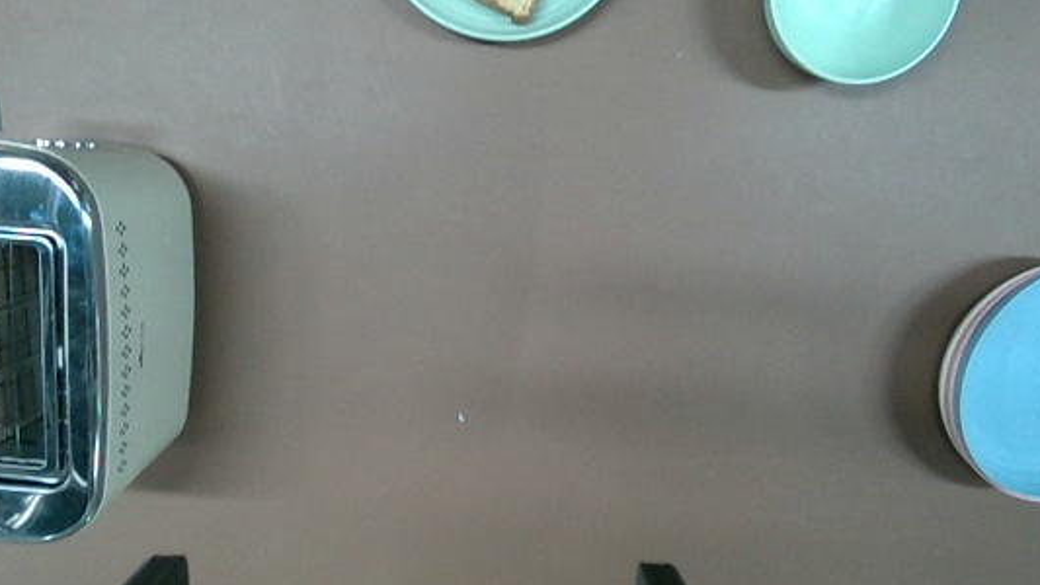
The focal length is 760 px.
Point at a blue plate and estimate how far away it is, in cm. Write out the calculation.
Location: (1011, 363)
Endpoints: (1010, 283), (1010, 492)
Apparent size = 492 − 283 = 209 px
Physical size ≈ 17.2 cm
Depth = focal length × physical size ÷ apparent size = 760 × 17.2 ÷ 209 = 62.5 cm
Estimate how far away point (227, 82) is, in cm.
58.7
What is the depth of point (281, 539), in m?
0.662
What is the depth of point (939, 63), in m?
0.582
